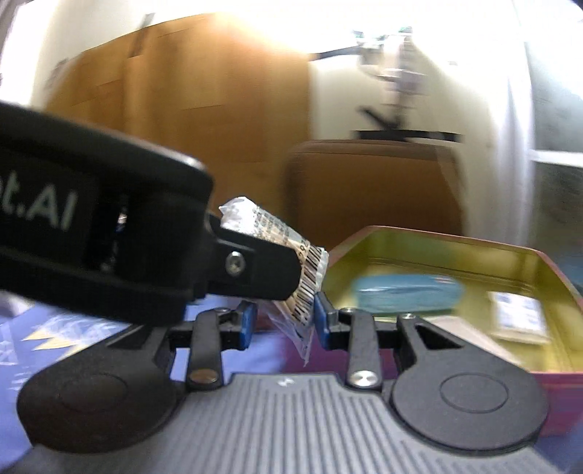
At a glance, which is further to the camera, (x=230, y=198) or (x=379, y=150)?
(x=230, y=198)

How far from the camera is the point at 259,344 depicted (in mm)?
262

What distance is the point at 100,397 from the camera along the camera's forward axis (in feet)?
0.14

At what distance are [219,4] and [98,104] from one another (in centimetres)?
38.3

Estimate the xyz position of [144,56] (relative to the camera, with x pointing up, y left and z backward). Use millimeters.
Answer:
(418, 327, -478)

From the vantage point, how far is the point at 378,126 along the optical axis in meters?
0.49

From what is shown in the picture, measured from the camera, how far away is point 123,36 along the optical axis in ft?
1.52

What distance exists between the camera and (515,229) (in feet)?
1.47

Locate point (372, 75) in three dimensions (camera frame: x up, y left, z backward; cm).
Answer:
(32.0, -18.1, -46.0)

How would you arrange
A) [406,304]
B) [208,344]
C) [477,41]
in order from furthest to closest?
[477,41], [406,304], [208,344]

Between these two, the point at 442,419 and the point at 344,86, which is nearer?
the point at 442,419

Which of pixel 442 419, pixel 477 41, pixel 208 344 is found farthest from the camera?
pixel 477 41

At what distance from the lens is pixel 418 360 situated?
0.192 ft

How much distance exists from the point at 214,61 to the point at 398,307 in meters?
0.56

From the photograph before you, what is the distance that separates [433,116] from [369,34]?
219mm

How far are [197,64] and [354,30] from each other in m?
0.34

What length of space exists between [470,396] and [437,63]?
637 millimetres

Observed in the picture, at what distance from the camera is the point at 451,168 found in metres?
0.46

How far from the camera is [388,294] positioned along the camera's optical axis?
0.30 meters

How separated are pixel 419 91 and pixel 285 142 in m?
0.28

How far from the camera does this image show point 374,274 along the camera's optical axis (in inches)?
16.35

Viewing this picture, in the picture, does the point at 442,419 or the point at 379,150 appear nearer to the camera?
the point at 442,419

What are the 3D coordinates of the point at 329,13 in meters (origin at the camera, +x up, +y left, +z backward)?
(0.468, -0.100, -0.431)
